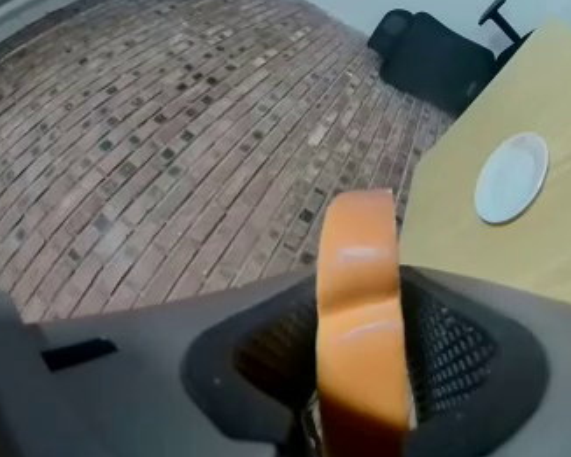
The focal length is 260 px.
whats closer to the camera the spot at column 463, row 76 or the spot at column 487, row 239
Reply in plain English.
The spot at column 487, row 239 is closer to the camera.
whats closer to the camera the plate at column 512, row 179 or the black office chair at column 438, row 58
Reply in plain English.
The plate is closer to the camera.
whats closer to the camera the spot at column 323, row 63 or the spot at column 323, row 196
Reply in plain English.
The spot at column 323, row 196 is closer to the camera.
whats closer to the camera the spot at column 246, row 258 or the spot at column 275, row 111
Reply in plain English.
The spot at column 246, row 258 is closer to the camera.
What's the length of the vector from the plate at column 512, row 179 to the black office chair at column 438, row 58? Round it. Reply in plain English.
That's roughly 121 centimeters.
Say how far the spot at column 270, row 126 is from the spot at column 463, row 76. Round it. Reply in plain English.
~107 centimeters
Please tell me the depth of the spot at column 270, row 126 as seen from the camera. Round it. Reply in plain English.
About 95 centimeters from the camera.
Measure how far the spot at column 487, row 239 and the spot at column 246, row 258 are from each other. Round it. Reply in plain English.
61 centimeters
